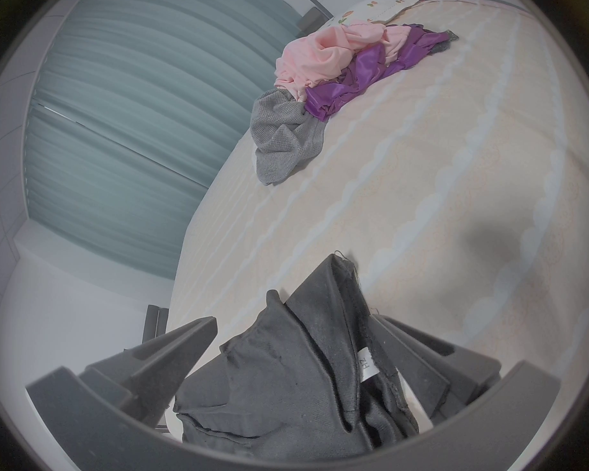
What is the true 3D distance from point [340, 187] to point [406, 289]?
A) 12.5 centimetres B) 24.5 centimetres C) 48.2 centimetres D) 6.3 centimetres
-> A) 12.5 centimetres
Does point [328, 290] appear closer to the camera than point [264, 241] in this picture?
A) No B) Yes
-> B) Yes
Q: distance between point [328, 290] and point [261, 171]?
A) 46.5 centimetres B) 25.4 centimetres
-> B) 25.4 centimetres
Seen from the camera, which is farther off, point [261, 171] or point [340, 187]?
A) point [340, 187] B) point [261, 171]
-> B) point [261, 171]
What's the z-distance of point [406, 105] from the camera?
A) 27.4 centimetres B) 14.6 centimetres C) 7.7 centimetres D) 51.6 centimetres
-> B) 14.6 centimetres
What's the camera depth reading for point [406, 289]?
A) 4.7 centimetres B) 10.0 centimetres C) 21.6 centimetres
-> B) 10.0 centimetres
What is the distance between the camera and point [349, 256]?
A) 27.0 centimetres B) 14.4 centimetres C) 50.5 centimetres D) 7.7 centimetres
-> B) 14.4 centimetres
